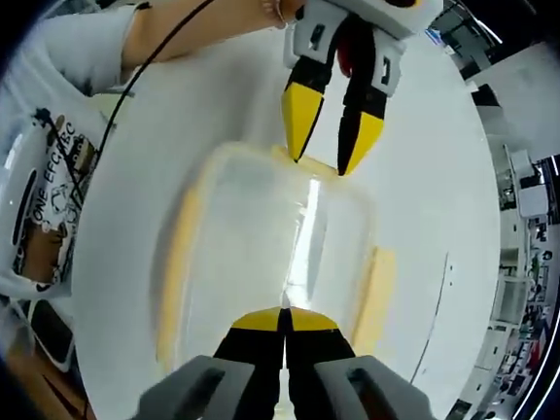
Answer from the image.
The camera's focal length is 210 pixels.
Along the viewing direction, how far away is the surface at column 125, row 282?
About 149 mm.
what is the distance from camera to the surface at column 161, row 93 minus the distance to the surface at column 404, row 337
About -48 mm.
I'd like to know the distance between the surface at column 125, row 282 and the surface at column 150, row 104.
About 195 mm.
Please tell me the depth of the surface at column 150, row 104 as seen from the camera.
About 181 mm.
